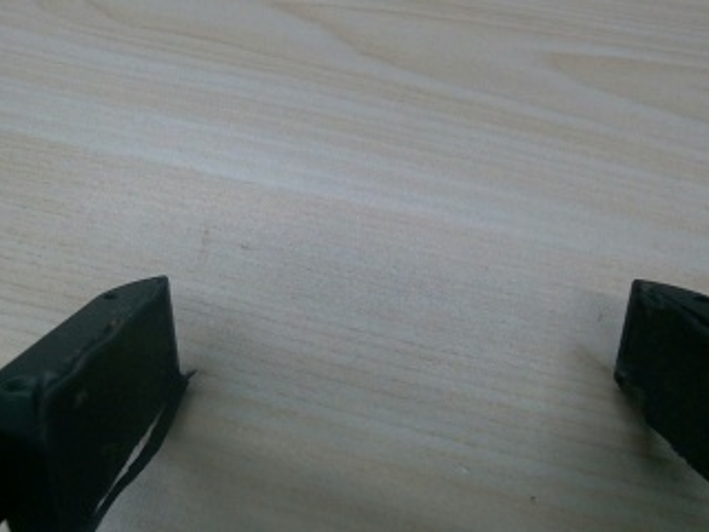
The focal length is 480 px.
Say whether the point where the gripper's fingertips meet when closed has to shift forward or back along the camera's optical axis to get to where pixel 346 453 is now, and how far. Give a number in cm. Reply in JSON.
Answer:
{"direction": "back", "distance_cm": 2.4}

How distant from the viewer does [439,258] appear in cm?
10.8

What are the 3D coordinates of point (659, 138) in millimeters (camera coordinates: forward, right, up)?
(125, 80, 33)

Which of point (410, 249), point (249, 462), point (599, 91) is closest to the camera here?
point (249, 462)

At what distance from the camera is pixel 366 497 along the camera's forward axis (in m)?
0.085

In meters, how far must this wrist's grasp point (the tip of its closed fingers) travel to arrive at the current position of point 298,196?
0.032

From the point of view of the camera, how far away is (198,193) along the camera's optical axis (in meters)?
0.115

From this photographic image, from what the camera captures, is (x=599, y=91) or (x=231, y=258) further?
(x=599, y=91)

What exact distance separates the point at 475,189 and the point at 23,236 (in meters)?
0.105

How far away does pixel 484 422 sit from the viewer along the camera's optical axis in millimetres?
91

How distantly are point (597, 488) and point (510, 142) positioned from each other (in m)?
0.081

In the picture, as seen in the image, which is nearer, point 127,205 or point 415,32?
point 127,205

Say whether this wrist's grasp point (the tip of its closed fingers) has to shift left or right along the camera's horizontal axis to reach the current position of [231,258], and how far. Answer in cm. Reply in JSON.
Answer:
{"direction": "left", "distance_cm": 3.6}

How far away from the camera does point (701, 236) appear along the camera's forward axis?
0.111m

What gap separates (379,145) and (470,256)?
37 millimetres

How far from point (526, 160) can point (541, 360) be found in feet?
0.170

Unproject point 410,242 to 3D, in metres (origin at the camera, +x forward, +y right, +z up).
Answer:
(0.110, 0.013, 0.005)

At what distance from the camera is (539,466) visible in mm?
88

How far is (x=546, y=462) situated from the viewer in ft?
0.290

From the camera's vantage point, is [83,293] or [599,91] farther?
[599,91]

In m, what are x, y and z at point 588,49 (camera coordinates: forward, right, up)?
(0.141, 0.069, 0.064)

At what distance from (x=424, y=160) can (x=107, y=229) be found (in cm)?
7.7

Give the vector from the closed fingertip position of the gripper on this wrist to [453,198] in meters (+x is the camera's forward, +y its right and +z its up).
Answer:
(0.003, 0.015, 0.023)

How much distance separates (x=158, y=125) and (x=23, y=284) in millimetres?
51

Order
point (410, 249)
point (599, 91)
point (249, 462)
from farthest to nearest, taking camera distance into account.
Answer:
point (599, 91), point (410, 249), point (249, 462)

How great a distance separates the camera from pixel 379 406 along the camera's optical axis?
92mm

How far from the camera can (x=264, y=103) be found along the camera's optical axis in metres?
0.129
